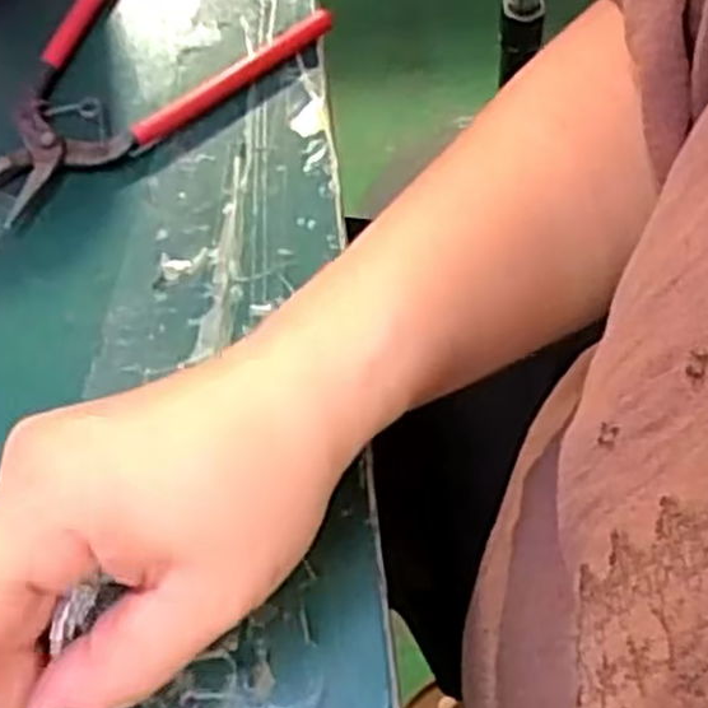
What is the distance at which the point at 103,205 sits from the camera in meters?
0.360

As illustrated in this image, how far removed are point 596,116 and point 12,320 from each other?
0.208 m

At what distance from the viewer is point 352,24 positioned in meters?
1.322

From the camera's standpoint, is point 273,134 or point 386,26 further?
point 386,26

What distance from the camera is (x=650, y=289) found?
0.216 metres

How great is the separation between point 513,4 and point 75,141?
600mm

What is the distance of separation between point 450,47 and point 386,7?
137mm

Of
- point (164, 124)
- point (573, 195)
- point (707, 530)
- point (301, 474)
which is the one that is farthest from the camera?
point (164, 124)

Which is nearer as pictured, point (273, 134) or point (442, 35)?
point (273, 134)

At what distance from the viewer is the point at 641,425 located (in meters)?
0.209

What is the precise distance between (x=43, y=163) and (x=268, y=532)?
19.1cm

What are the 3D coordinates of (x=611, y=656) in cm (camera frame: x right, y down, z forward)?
(5.7, 6.7, 20.7)

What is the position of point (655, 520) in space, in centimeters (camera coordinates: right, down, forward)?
(6.5, 3.6, 20.0)

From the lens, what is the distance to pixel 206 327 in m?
0.332

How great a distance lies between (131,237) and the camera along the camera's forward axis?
0.351 metres

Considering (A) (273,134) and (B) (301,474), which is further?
(A) (273,134)

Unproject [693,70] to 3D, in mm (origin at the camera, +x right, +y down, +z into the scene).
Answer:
(99, -83, 264)

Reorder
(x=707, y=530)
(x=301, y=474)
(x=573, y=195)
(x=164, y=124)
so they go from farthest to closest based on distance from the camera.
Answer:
(x=164, y=124) → (x=573, y=195) → (x=301, y=474) → (x=707, y=530)

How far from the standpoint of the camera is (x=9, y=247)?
35.3 centimetres

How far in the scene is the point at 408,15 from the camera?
4.366ft

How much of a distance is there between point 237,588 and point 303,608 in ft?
0.180

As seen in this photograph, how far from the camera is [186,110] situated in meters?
0.372

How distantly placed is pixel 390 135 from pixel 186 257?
962 millimetres
